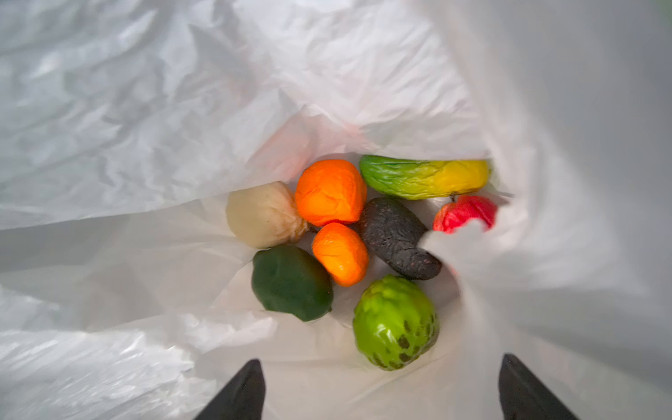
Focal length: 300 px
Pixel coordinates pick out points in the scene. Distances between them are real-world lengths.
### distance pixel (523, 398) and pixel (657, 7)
Roughly 410mm

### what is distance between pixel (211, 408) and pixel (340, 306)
Roughly 256mm

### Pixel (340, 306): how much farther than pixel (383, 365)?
Roughly 63mm

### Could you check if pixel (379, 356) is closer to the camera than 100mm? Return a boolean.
False

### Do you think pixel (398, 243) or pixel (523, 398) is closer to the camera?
Pixel (523, 398)

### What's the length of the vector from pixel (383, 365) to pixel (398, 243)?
Roughly 98mm

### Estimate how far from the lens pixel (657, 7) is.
Roughly 257mm

